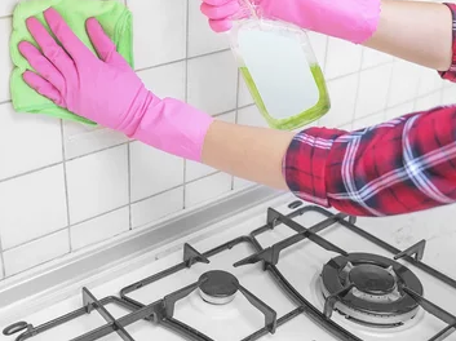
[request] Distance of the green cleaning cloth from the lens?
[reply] ~1.063 meters
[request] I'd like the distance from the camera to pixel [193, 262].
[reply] ~1.196 meters
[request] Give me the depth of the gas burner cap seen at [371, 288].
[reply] ~1.121 meters
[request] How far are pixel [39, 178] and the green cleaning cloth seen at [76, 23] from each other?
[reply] ~0.185 meters
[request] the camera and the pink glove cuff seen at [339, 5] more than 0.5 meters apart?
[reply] Yes
